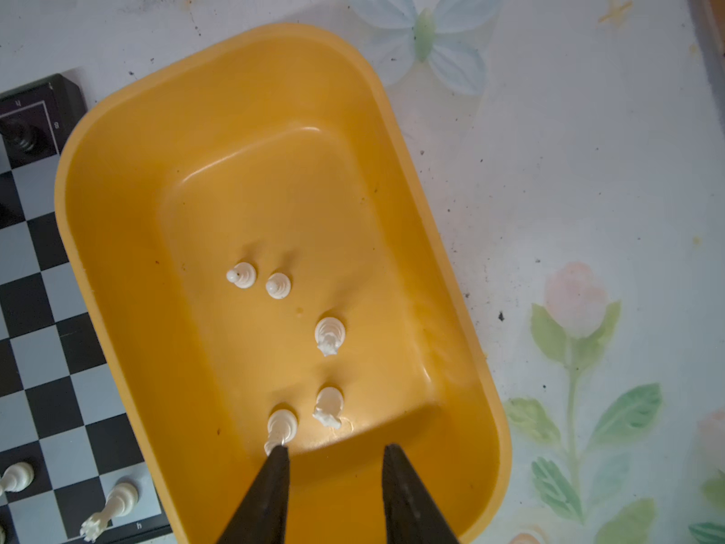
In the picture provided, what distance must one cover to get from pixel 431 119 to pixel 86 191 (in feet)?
0.670

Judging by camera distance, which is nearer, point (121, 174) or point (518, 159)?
point (121, 174)

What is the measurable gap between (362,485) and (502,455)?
93mm

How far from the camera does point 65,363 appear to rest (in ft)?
0.581

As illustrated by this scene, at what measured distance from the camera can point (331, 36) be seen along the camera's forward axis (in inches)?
5.65

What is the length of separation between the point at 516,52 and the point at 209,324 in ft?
0.866

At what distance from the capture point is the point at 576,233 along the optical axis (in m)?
0.217

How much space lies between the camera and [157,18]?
20.4 cm

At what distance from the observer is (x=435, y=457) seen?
7.31 inches

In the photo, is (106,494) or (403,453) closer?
(403,453)

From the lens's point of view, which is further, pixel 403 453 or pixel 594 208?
pixel 594 208

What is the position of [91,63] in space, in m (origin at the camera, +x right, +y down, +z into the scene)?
(-0.186, -0.134, 0.200)

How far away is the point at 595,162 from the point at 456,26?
0.123m

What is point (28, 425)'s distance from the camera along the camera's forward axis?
0.570ft

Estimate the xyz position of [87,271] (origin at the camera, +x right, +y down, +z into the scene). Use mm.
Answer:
(-131, 0, 135)

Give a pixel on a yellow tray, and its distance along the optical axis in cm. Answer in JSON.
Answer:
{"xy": [285, 94], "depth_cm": 17.5}

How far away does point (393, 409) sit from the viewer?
20.2cm

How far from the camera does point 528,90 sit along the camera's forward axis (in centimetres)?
21.7
